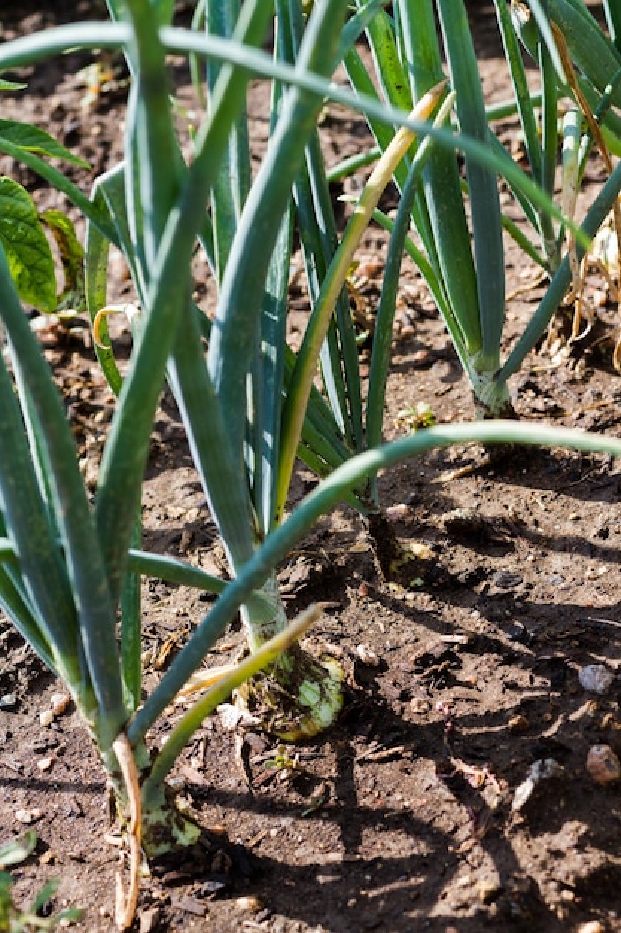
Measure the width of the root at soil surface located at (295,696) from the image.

5.1 cm.

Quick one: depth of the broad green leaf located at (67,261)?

111.3 cm.

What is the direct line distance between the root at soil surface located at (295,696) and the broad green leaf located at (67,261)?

39.2 cm.

